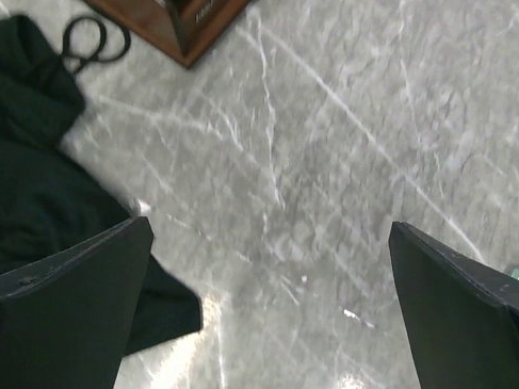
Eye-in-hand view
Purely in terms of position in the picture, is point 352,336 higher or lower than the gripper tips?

Point 352,336 is lower in the picture.

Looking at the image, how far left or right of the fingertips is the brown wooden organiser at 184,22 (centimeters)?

Probably 8.7 cm to the left.

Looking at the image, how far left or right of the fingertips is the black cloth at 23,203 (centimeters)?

Probably 21.2 cm to the left.

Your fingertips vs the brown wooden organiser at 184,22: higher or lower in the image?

In the image, the fingertips appear lower than the brown wooden organiser at 184,22.

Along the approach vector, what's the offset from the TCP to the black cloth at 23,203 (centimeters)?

11.8 cm in the pointing direction.

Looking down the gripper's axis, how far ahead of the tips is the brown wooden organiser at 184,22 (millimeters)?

The brown wooden organiser at 184,22 is 258 mm ahead.

